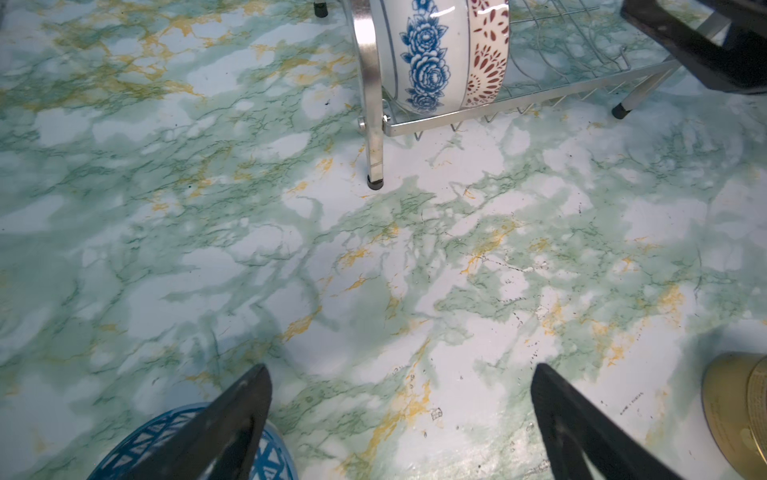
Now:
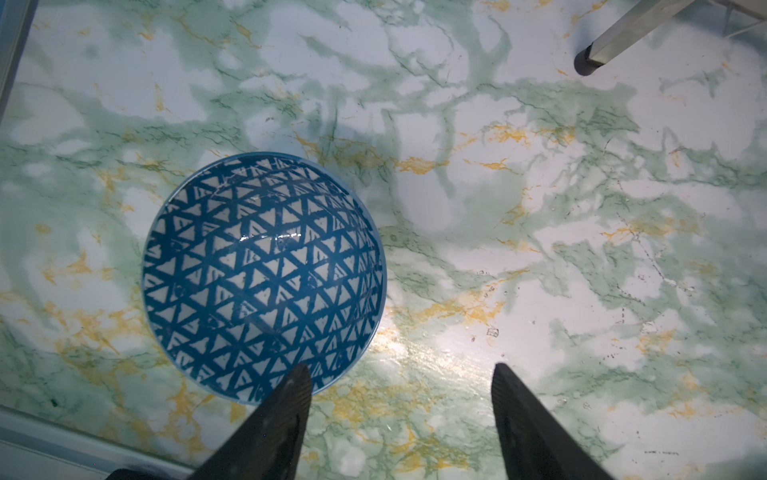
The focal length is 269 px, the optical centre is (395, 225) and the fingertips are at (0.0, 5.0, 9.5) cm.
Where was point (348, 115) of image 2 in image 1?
[224, 329]
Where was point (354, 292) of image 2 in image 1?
out of view
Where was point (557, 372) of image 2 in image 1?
[508, 404]
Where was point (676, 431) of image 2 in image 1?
[623, 375]
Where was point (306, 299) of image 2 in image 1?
out of view
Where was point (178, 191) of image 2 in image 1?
out of view
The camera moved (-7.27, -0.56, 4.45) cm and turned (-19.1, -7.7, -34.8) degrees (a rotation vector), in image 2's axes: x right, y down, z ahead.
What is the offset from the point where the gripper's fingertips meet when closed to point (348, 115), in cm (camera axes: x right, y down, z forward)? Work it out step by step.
Match in image 1: (224, 329)
Lens distortion: small
Without the rotation = (224, 329) rotated by (19.1, 7.7, 34.8) degrees = (270, 141)
Parallax in x = 270 − 348 = -78 px
Pixels from centre = 270 − 395 = -125 px
Depth = (focal length × move right − pixels from centre × move ahead) / parallax = (269 × (-7.27) − (-125) × 4.45) / (-78) = (-1955.63 − (-556.25)) / (-78) = -1399.38 / (-78) = 17.9 cm
Right of the camera ≈ -3.2 cm
Down from the camera ≈ -6.9 cm
Offset = (right, down, depth) − fingertips = (-3.2, -6.9, 17.9) − (0.0, 5.0, 9.5) = (-3.2, -11.9, 8.4) cm
Would the fingertips close on that exact spot? no
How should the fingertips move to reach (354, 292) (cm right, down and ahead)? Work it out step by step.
Match in image 1: out of view, so can't triangulate
Estimated depth ≈ 17.0 cm
Right of the camera ≈ -2.6 cm
Down from the camera ≈ 4.0 cm
Offset = (right, down, depth) − fingertips = (-2.6, 4.0, 17.0) − (0.0, 5.0, 9.5) = (-2.6, -1.0, 7.5) cm
Would the fingertips close on that exact spot? no
